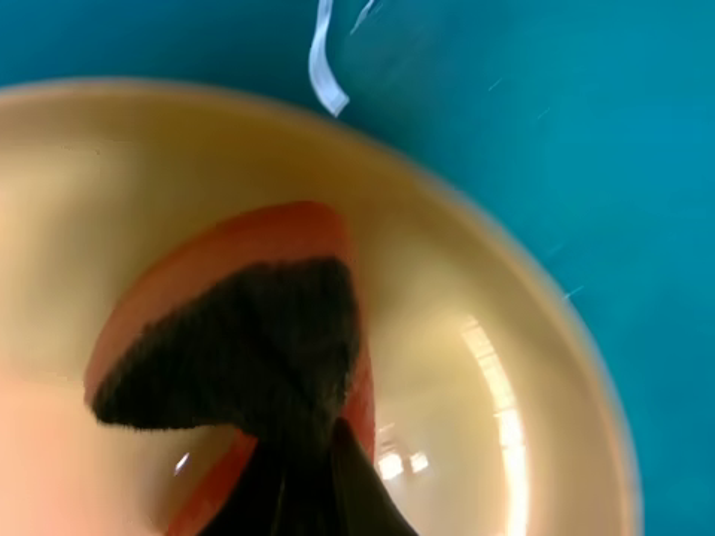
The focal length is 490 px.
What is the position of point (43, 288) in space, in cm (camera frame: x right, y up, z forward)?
(-6.7, -0.4, 9.7)

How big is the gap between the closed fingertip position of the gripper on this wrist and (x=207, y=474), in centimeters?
3.2

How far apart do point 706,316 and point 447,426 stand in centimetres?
6.0

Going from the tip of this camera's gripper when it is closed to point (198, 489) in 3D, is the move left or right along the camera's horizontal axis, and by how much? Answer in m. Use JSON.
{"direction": "left", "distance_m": 0.027}

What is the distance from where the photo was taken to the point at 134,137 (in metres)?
0.090

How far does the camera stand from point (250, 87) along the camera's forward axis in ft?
0.301

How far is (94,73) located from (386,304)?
0.074 metres

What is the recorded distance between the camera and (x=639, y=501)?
0.122m

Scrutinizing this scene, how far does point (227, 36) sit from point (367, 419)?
0.082 m

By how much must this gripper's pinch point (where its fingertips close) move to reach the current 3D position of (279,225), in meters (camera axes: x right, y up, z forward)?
(-0.005, 0.043, 0.001)

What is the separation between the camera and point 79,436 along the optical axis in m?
0.106

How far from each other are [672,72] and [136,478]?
5.62 inches

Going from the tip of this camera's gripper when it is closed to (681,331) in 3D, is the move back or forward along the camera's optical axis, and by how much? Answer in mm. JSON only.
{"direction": "forward", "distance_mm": 18}

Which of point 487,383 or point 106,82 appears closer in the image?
point 106,82

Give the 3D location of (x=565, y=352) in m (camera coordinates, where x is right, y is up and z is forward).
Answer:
(0.044, -0.018, 0.109)

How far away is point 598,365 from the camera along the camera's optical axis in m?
0.111

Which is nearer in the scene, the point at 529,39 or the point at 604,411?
the point at 529,39

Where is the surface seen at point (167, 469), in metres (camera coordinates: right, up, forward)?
(-0.045, -0.047, 0.109)

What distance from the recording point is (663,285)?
0.358 ft

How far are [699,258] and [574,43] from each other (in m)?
0.052

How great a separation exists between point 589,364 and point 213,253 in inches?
3.31

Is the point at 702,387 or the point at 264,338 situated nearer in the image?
the point at 264,338

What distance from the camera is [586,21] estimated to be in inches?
3.71

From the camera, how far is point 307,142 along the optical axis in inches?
3.67

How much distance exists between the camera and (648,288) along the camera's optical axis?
0.109 meters
